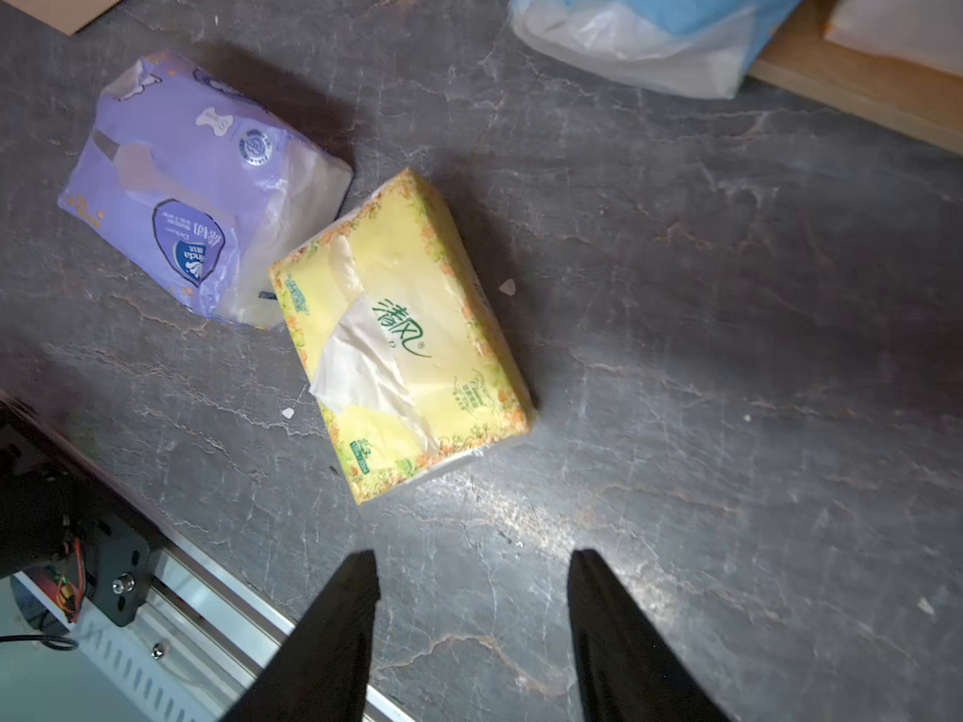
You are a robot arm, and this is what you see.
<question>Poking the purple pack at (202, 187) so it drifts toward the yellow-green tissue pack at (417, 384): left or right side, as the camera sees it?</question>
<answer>left</answer>
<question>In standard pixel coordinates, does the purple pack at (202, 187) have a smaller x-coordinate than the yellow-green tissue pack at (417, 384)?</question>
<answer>yes</answer>
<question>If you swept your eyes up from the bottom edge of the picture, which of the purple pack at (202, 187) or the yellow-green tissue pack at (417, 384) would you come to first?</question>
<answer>the yellow-green tissue pack</answer>
